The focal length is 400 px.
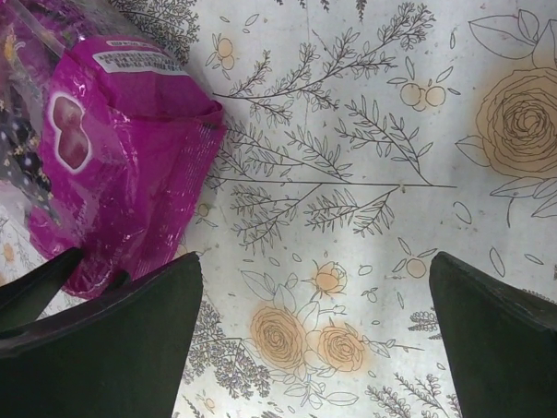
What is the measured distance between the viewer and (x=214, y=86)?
0.737 ft

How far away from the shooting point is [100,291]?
0.226 metres

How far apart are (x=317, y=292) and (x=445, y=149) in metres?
0.099

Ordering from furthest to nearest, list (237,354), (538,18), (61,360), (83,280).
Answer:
(237,354), (83,280), (538,18), (61,360)

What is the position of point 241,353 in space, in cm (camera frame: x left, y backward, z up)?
(2.3, -25.4, -9.2)

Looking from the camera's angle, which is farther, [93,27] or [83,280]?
[83,280]

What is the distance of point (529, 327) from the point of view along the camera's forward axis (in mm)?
75

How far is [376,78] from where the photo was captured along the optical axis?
17.2cm

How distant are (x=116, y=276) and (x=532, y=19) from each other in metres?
0.221

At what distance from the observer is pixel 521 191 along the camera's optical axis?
0.146 metres

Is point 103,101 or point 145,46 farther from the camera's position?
point 145,46

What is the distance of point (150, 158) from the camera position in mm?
186

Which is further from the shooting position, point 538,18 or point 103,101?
point 103,101

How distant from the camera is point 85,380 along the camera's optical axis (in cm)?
7.9

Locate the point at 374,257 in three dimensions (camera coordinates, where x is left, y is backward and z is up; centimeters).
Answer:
(-4.7, -18.8, -2.4)

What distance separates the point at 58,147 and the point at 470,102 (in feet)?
0.636

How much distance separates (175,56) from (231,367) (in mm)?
195

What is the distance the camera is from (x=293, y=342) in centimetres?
22.8

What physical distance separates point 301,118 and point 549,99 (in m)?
0.107

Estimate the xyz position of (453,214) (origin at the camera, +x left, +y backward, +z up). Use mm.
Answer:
(-74, -163, -2)

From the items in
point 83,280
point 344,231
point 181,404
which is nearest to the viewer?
point 344,231

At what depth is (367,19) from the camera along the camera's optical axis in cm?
16.9

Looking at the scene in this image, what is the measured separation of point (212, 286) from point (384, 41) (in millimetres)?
174
